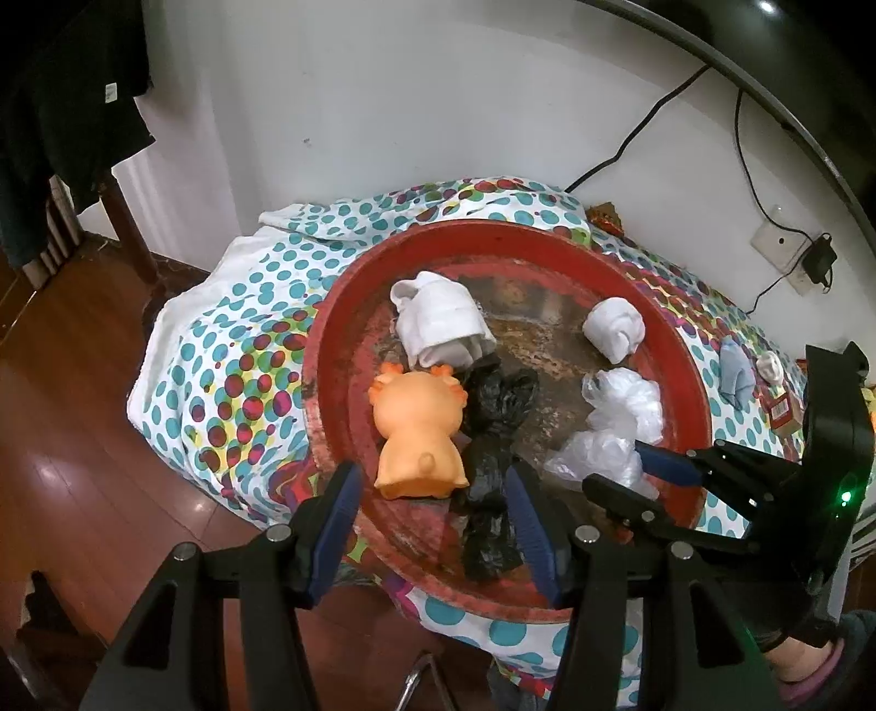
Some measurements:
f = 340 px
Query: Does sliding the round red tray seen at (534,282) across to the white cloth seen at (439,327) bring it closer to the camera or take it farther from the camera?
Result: closer
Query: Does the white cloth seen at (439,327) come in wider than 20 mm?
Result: yes
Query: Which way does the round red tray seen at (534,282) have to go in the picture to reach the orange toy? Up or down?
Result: down
